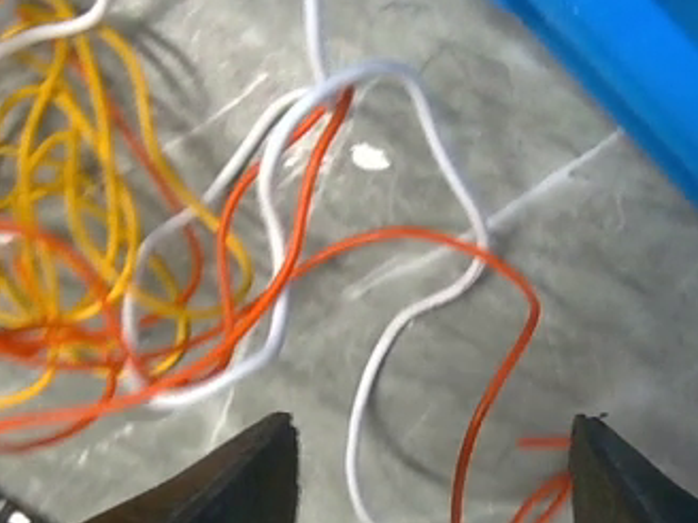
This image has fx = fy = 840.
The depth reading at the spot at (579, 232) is 176 millimeters.
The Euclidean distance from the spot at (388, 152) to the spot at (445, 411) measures 62 millimeters.
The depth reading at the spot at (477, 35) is 171 millimeters.
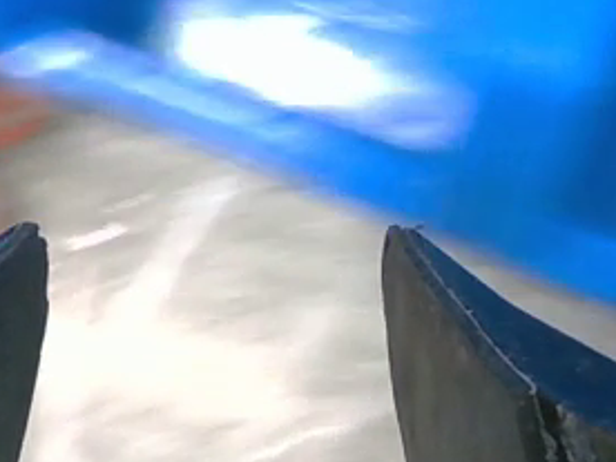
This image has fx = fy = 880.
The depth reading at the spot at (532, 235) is 206 millimeters.
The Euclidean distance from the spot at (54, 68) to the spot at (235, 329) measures 102 millimeters.
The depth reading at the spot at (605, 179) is 261 millimeters.
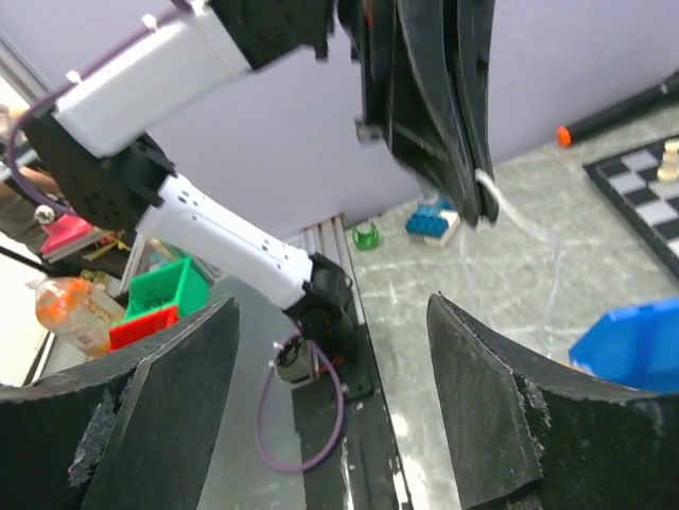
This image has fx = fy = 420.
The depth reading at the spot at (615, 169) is 625 millimeters.
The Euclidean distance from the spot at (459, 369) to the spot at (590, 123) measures 759 millimeters.
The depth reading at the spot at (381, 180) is 806 millimeters.
